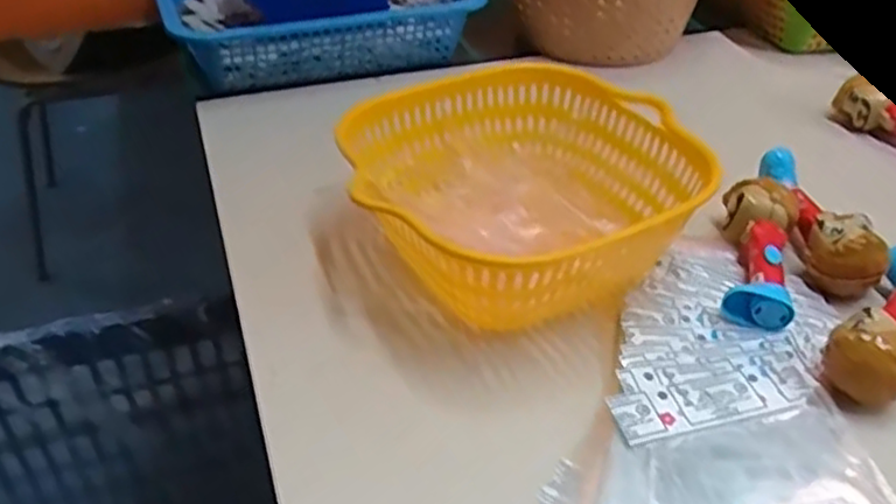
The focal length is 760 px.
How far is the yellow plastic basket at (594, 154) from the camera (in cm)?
48.2
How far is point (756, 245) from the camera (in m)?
0.45
